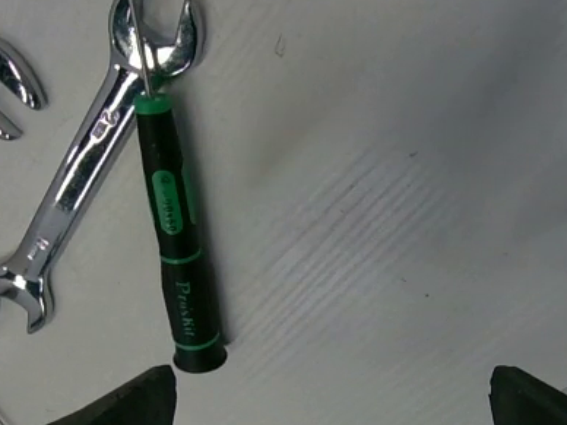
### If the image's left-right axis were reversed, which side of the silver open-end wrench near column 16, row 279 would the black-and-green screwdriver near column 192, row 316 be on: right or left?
Left

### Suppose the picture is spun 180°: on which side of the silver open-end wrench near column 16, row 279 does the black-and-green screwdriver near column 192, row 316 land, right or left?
Left

